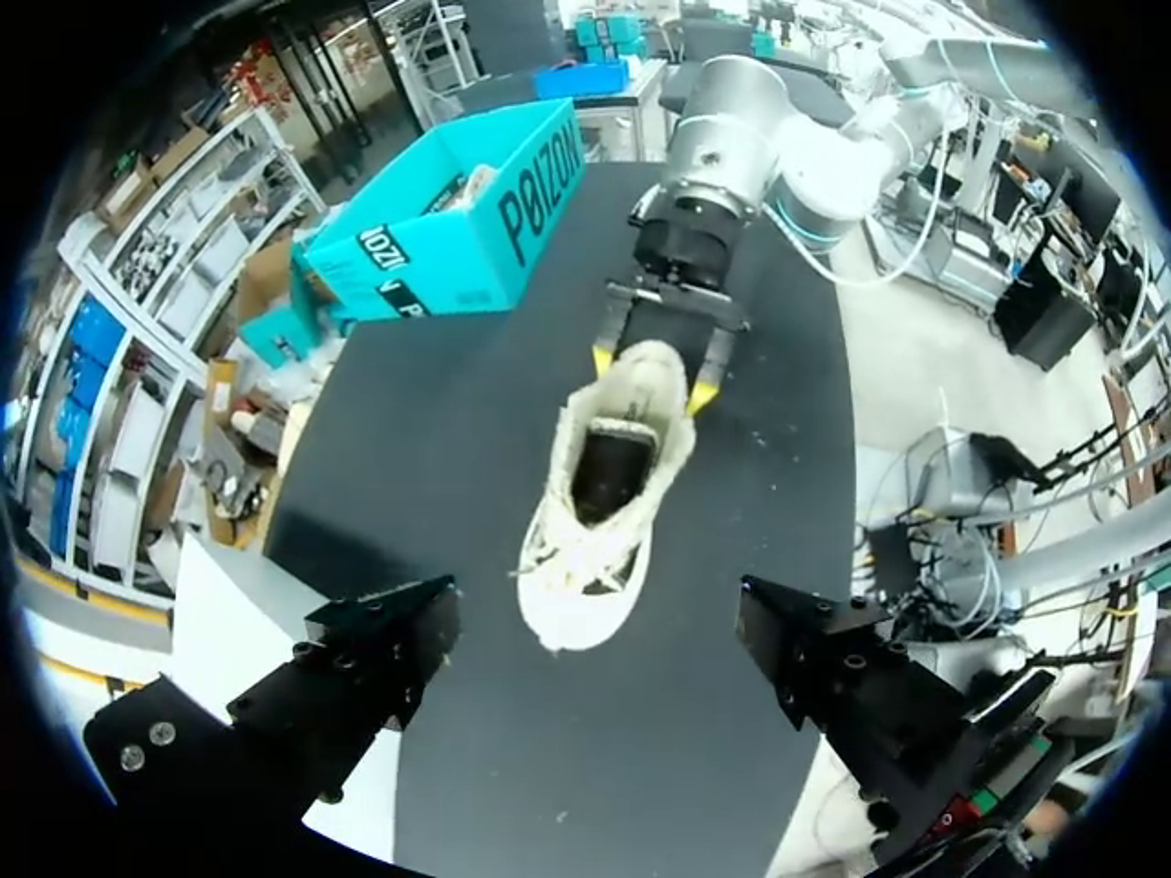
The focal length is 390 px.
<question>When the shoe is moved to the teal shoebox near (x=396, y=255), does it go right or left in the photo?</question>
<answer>left</answer>
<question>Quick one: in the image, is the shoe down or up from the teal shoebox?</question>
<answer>down</answer>
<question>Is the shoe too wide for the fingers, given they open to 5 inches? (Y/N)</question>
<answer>N</answer>
